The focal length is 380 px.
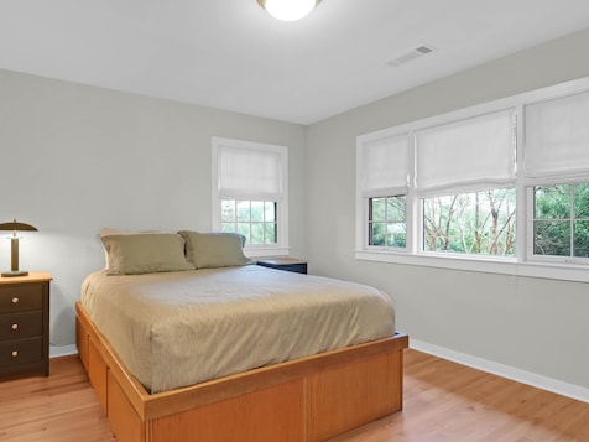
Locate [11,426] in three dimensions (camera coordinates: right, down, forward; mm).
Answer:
(-1647, 1198, 2027)

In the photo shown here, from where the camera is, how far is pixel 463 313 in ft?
11.1

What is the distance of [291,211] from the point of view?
491 centimetres

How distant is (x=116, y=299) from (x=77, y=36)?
1.87 m

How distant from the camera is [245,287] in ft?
7.50

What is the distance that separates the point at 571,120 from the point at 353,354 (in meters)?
2.26

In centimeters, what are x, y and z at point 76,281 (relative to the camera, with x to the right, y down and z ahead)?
(-202, 56, 331)

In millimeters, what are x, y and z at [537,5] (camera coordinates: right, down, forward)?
(1449, -1293, 2474)

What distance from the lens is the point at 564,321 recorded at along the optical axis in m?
2.84

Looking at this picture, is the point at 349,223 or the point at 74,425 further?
the point at 349,223

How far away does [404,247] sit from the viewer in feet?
13.2

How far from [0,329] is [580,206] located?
4270mm

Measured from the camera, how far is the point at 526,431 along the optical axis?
89.4 inches

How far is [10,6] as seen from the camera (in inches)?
86.7

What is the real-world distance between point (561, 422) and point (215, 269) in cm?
256

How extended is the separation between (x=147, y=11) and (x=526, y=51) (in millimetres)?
2745

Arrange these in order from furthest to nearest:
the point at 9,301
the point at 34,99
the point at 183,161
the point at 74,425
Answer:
the point at 183,161 > the point at 34,99 > the point at 9,301 > the point at 74,425

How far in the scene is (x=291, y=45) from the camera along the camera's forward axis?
283 cm

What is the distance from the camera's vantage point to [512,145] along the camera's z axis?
3160mm

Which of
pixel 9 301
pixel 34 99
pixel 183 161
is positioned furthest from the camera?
pixel 183 161

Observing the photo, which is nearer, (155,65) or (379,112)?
(155,65)

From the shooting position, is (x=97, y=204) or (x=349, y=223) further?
(x=349, y=223)

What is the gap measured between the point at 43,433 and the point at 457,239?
3.48 m
